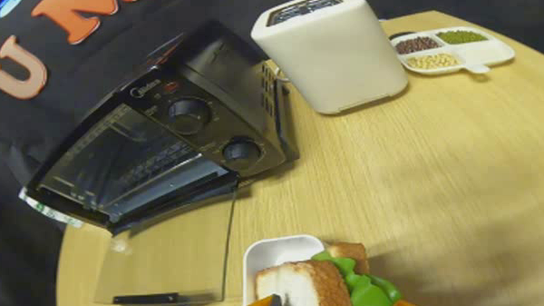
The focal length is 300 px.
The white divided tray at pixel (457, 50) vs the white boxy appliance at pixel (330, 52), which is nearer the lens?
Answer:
The white boxy appliance.
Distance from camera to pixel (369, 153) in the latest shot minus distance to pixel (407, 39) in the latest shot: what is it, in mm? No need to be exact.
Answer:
-118 mm.
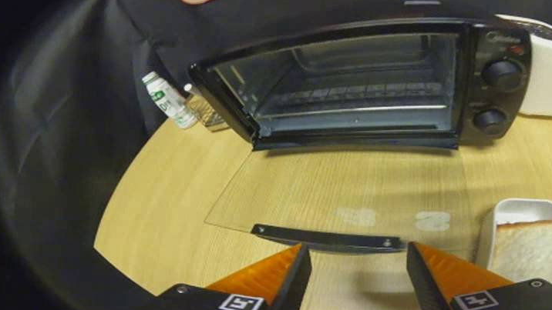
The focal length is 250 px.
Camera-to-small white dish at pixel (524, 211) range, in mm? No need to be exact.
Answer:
149 mm.
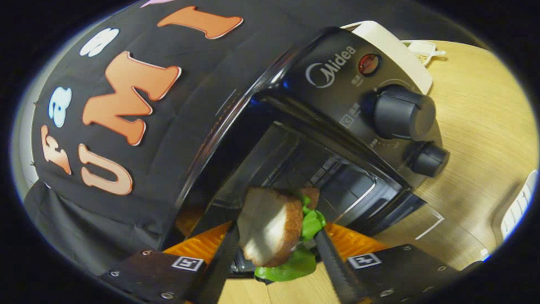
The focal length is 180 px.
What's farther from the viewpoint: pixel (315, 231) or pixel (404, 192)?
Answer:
Pixel (404, 192).
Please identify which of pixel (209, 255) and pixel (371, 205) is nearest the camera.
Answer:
Pixel (209, 255).
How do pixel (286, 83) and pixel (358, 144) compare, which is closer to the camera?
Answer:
Pixel (286, 83).
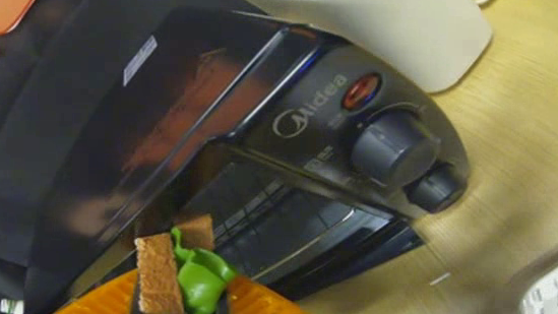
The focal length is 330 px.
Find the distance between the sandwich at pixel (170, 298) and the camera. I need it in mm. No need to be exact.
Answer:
103 mm.
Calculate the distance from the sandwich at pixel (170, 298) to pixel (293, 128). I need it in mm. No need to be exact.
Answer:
80 mm.
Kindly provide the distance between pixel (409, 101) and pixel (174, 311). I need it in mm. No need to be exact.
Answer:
128 mm.
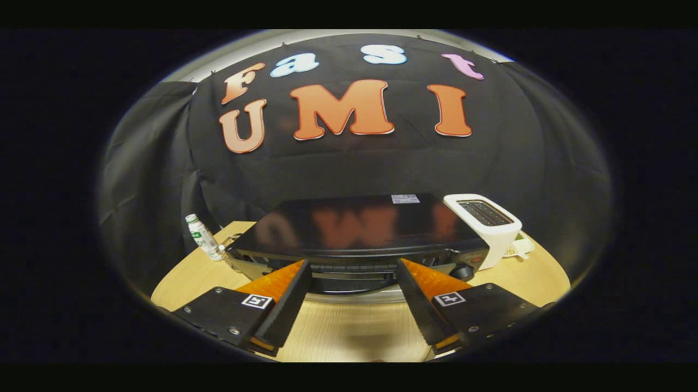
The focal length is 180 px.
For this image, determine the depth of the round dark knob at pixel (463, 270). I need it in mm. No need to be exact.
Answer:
185 mm.
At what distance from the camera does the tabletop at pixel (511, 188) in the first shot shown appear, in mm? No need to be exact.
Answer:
188 mm.
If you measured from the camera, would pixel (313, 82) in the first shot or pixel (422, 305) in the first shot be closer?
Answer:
Pixel (422, 305) in the first shot.
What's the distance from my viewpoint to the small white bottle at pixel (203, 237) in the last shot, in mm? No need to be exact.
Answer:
464 mm.
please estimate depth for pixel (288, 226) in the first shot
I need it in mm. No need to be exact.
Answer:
297 mm.
